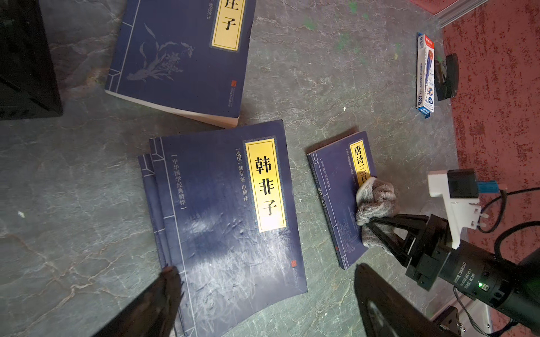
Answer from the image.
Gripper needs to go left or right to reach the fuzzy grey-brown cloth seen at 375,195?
right
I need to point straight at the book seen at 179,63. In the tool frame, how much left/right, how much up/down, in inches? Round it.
left: 4 in; up: 4 in
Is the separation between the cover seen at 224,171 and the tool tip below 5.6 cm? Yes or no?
no
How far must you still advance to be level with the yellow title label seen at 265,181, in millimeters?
107 mm
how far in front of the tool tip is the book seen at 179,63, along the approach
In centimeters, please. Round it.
17 cm
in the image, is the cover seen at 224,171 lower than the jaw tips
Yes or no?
no
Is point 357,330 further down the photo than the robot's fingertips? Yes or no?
yes
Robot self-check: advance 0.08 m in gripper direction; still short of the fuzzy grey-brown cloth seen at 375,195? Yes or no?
yes
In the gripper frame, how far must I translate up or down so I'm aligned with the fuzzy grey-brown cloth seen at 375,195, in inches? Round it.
down: 4 in
